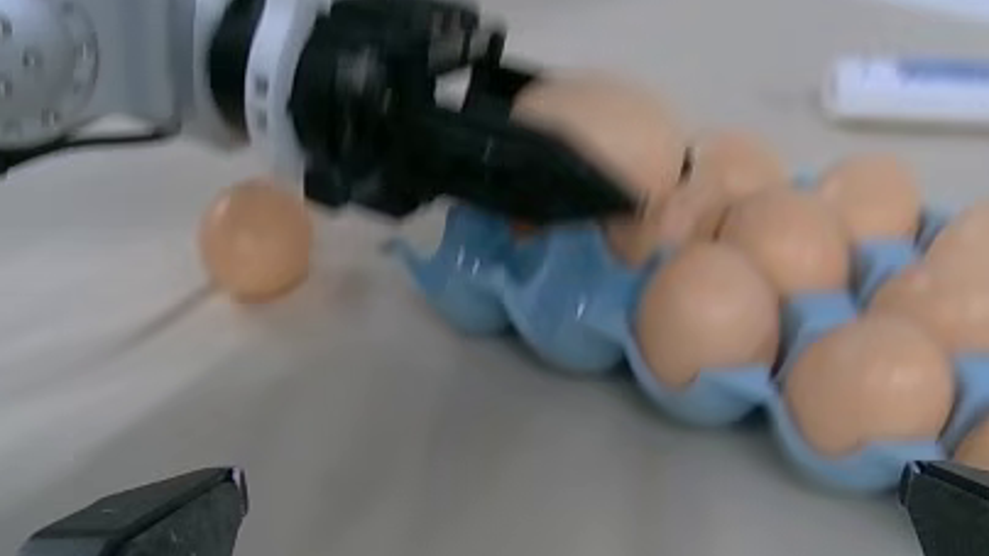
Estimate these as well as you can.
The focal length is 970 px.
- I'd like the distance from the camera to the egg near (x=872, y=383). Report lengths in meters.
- 0.245 meters.
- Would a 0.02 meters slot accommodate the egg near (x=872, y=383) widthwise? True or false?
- False
